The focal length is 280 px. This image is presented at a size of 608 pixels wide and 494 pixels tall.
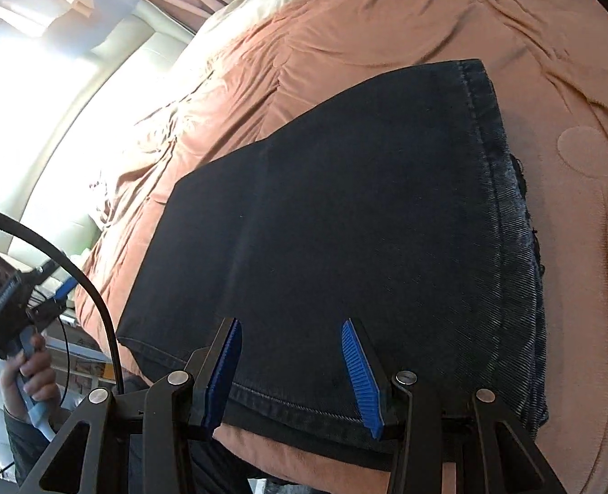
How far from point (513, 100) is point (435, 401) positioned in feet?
0.87

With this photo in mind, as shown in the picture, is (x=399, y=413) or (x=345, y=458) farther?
(x=345, y=458)

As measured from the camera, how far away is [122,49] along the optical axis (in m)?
1.03

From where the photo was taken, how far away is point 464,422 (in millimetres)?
61

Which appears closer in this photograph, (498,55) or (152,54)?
(498,55)

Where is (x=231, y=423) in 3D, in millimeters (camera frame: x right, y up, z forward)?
(-61, -152, 208)

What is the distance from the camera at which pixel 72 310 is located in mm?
918

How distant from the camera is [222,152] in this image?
51.8cm

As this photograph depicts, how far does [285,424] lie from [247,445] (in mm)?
75

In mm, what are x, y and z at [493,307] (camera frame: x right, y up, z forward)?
(90, -28, 112)

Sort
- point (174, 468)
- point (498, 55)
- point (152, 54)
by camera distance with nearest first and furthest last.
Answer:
point (174, 468) < point (498, 55) < point (152, 54)

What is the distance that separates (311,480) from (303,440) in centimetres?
4.7

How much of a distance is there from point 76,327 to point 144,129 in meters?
0.86

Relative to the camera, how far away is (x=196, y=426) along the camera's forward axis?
0.06 m

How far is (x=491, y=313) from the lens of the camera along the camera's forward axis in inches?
4.39

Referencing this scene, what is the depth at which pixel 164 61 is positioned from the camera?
117.7cm

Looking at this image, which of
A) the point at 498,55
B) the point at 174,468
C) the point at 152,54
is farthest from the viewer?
the point at 152,54

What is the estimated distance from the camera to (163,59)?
3.837 ft

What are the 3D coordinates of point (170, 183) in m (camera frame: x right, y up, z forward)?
(-0.311, 0.149, 0.608)

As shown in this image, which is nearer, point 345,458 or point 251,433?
point 345,458

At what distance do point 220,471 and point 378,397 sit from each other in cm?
39.1

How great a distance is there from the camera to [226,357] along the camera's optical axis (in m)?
0.09

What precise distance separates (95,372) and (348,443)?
134.1 cm
